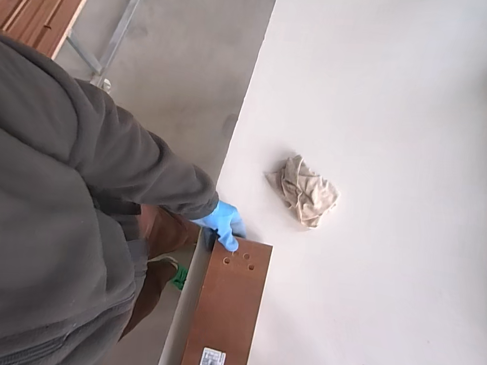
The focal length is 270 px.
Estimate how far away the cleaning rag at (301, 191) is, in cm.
58.4
